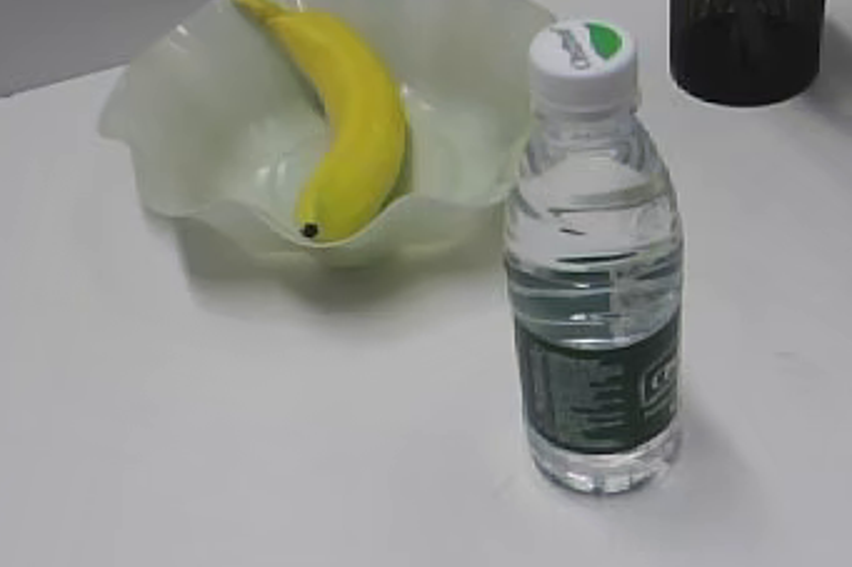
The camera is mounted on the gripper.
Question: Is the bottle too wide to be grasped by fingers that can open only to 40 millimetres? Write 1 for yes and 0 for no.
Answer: 1

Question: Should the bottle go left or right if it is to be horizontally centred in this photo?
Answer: Left

